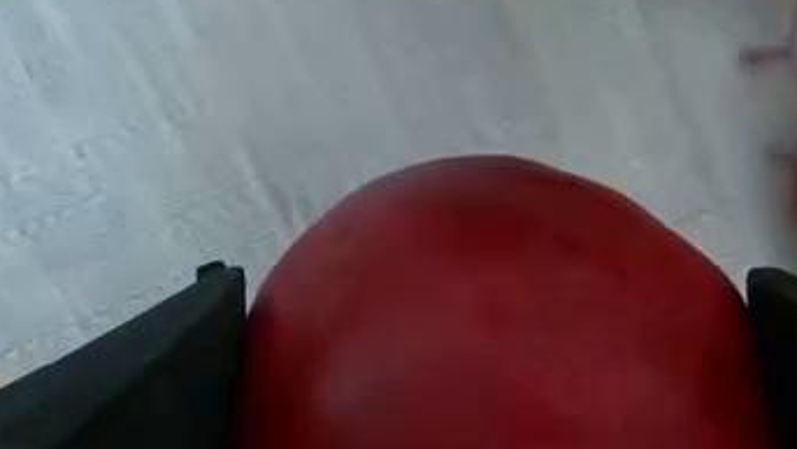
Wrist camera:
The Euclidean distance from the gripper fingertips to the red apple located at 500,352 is 2.7 cm.
